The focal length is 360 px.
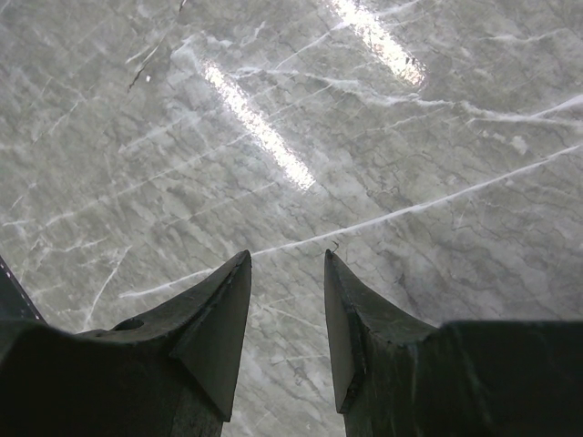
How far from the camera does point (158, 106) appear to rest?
0.811ft

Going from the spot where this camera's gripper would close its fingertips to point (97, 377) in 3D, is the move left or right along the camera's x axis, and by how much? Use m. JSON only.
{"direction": "left", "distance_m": 0.020}

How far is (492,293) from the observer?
18.7 centimetres

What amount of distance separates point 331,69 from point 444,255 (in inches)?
4.70

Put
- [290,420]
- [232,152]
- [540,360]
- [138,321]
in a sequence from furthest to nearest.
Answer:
[290,420], [232,152], [138,321], [540,360]

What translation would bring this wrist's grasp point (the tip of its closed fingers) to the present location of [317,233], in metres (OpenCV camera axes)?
(0.017, -0.008, 0.069)

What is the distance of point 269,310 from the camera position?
242 millimetres

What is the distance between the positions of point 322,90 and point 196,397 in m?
0.172

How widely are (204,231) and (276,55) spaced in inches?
4.91

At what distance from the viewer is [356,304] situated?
0.091 m

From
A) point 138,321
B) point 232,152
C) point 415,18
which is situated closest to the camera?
point 138,321

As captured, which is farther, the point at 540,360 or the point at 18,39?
the point at 18,39

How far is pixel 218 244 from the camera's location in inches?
9.76

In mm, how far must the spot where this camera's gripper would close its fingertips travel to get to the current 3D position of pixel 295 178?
80

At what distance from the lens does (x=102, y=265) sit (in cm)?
29.7

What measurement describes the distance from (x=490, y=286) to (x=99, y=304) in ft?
0.985

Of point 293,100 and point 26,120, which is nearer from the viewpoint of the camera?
point 293,100

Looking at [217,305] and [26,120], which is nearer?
[217,305]

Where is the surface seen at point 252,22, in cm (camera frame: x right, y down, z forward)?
(-2.7, -11.5, 21.1)

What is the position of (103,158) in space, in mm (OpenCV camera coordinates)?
(-151, -45, 275)

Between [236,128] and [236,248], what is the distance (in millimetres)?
79

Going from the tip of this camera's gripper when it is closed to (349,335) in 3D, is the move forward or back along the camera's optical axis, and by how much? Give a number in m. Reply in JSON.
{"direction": "back", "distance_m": 0.076}

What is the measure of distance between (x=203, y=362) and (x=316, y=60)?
6.82 inches

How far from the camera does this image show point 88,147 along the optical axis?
0.279 m

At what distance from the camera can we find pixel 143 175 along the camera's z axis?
0.862 ft

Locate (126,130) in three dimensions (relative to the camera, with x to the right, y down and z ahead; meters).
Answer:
(-0.127, -0.063, 0.262)

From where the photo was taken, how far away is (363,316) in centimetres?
8.3
